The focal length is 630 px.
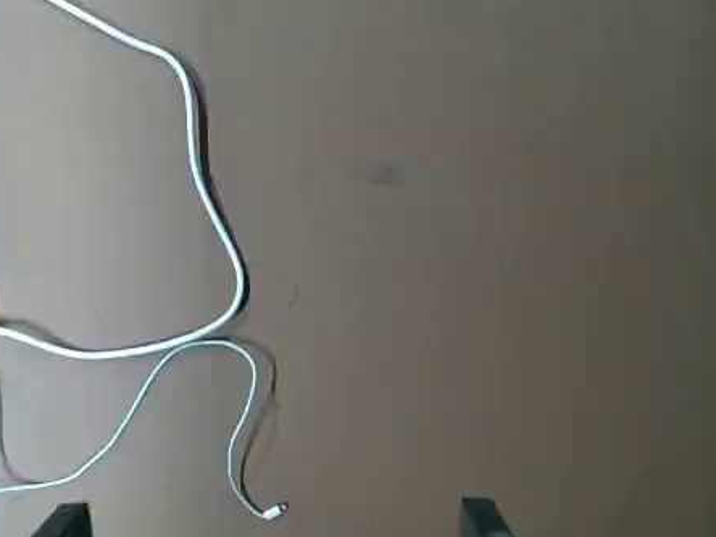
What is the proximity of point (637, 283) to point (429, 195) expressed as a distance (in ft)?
0.761

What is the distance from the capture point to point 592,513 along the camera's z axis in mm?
658

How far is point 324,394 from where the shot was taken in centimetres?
62.5

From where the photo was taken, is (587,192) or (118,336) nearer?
(118,336)

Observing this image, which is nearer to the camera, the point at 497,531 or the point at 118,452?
the point at 497,531

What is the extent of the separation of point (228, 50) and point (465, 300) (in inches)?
13.33

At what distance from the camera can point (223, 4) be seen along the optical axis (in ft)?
1.969

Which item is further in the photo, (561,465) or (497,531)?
(561,465)

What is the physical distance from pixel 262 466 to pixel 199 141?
13.01 inches

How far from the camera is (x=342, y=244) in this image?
2.039 ft

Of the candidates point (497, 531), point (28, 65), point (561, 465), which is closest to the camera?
point (497, 531)

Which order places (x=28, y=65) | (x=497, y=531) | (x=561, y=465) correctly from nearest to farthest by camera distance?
(x=497, y=531) → (x=28, y=65) → (x=561, y=465)

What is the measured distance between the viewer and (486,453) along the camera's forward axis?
25.35 inches

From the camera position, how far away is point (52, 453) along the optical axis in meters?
0.598

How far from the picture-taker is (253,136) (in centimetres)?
60.8

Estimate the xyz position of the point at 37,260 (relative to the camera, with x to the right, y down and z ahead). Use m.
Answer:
(-0.313, -0.008, 0.590)

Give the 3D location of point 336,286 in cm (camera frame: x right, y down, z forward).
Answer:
(-2.2, 1.8, 62.2)

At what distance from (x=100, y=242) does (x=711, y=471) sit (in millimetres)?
670

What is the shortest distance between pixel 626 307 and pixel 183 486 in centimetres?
48.6

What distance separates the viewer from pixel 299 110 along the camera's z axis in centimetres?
61.2

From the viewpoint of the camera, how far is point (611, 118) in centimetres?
64.4

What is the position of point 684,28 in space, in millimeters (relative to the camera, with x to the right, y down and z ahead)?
(324, -239, 648)

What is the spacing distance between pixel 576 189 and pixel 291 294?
0.305 meters
